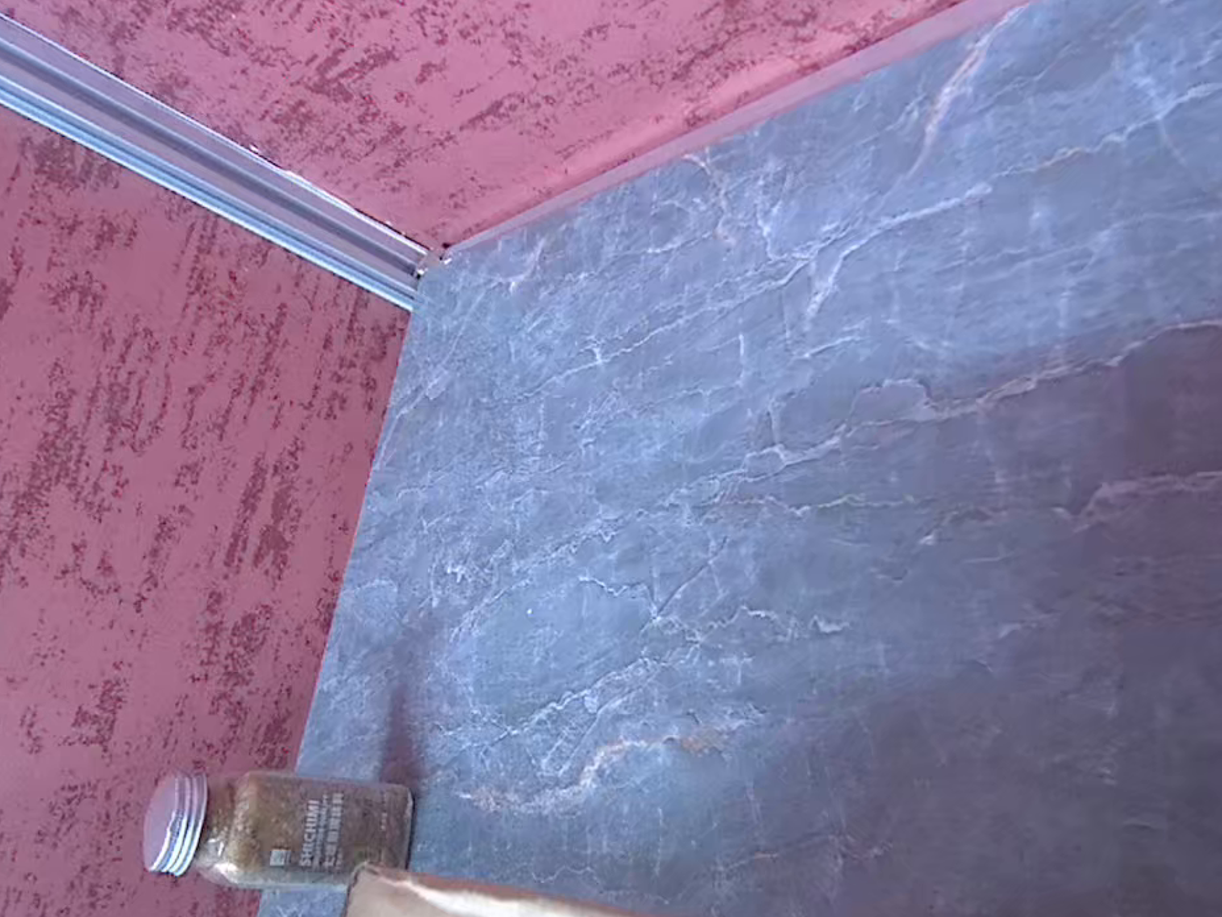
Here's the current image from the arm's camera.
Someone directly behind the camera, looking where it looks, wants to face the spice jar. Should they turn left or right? left
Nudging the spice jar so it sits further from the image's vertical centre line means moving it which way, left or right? left
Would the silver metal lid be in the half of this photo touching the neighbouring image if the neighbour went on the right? no
